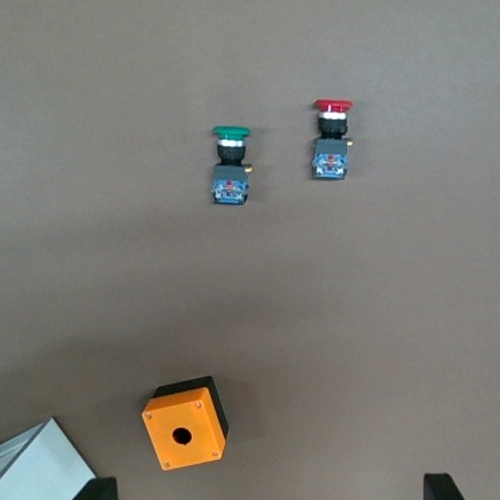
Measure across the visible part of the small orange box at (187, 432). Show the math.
Actual size: about 9.5 cm
Edges: (177, 384), (194, 464)
Apparent size = sqrt((194 - 177)^2 + (464 - 384)^2) = 82 px
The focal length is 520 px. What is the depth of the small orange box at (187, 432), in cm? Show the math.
Distance from the camera = focal length * actual size / apparent size = 520 * 9.5 / 82 = 60.2 cm
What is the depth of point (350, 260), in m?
0.589
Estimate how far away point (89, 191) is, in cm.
56.8
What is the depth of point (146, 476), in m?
0.673
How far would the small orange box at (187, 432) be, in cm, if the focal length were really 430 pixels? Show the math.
Distance from the camera = focal length * actual size / apparent size = 430 * 9.5 / 82 = 49.8 cm
